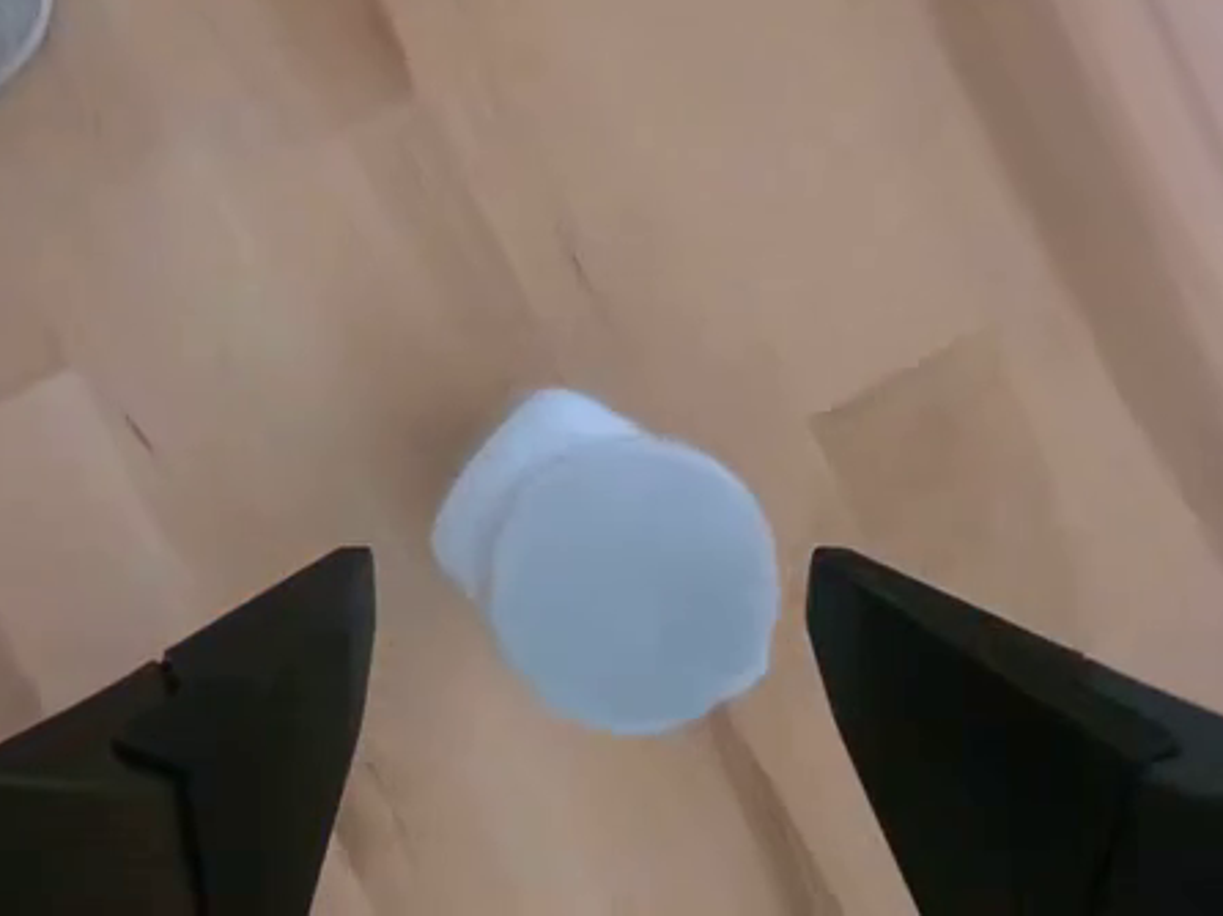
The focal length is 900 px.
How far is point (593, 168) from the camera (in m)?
0.20
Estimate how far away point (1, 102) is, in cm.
18.5
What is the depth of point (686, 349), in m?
0.20
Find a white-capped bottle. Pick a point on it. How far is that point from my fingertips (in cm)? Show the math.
Where the fingertips would meet: at (603, 578), depth ≈ 10.9 cm
White-capped bottle: at (604, 582), depth ≈ 10.8 cm
Ahead = object depth - fingertip depth = 10.8 - 10.9 = -0.1 cm
Right of the fingertips ≈ 0.0 cm
Down from the fingertips ≈ 0.0 cm
Distance = √(ahead² + right² + down²) = √((-0.1)² + 0.0² + 0.0²) = 0.1 cm
